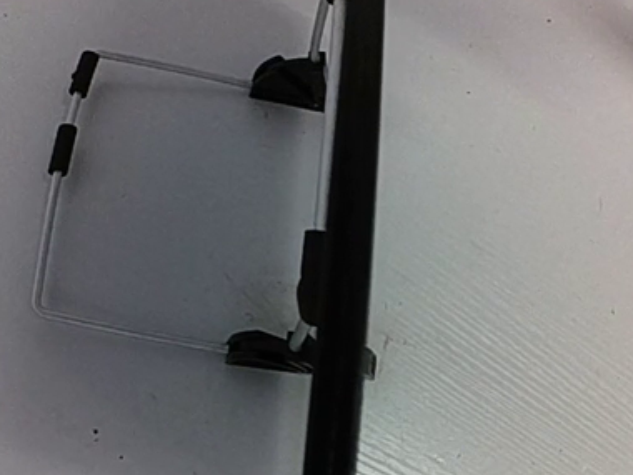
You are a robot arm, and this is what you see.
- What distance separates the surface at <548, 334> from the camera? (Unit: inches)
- 12.9 inches or so.
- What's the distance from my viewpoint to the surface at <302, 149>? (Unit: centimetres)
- The depth is 32.5 centimetres.
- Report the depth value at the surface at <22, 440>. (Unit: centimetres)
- The depth is 22.9 centimetres.
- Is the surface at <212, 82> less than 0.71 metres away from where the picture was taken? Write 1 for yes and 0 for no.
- 1
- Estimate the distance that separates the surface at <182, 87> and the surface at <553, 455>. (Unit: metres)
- My estimate is 0.309 metres.
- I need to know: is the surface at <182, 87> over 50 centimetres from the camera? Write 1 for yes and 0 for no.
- 0
